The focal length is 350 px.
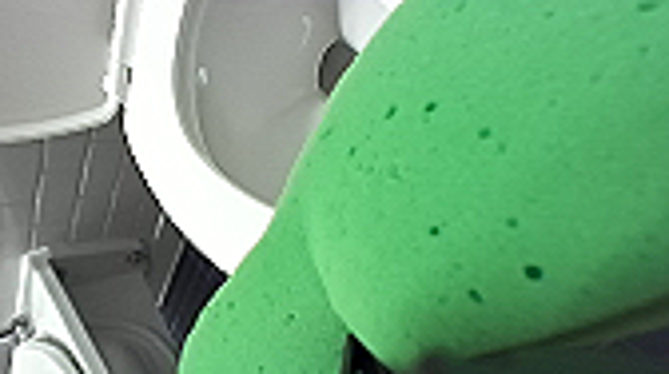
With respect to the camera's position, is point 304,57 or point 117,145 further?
point 117,145

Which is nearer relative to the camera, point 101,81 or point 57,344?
point 101,81

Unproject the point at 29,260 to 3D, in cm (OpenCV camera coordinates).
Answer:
(-69.1, 16.5, 80.8)

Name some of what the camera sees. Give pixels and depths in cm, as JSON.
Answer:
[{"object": "bowl", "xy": [248, 101], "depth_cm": 48.5}]

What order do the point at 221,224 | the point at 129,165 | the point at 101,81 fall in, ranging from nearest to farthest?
the point at 221,224, the point at 101,81, the point at 129,165

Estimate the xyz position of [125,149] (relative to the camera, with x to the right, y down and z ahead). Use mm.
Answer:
(-468, -96, 813)

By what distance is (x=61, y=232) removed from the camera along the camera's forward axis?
842 mm

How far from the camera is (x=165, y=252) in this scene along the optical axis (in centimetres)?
116.1

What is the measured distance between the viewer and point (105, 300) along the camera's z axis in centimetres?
95.3

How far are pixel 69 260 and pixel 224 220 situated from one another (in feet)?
2.57

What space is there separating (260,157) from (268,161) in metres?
0.01

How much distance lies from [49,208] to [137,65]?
59.3 cm

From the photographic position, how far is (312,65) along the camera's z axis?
52.3 cm

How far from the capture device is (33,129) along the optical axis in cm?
38.7

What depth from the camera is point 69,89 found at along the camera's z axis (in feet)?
1.30

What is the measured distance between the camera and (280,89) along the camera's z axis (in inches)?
20.08

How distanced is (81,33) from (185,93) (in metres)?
0.12

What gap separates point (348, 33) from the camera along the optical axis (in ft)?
1.65
